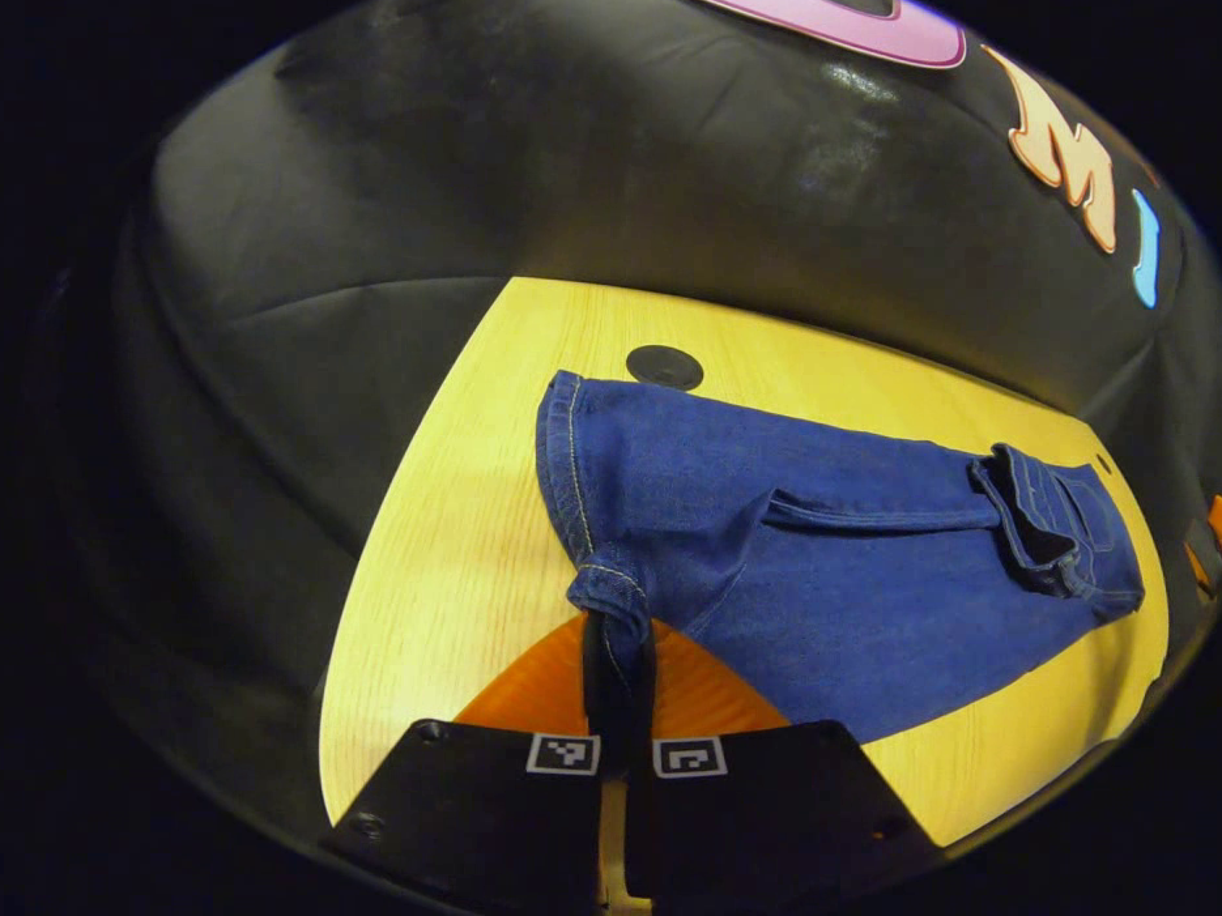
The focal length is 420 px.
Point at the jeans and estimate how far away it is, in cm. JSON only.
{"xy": [841, 563], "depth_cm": 18.0}
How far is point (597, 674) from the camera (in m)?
0.10
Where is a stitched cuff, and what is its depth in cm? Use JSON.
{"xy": [612, 589], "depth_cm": 13.7}
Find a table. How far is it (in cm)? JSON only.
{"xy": [448, 589], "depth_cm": 15.2}
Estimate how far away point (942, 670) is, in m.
0.14
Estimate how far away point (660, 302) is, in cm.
35.8
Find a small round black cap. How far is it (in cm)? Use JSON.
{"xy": [665, 366], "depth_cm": 28.8}
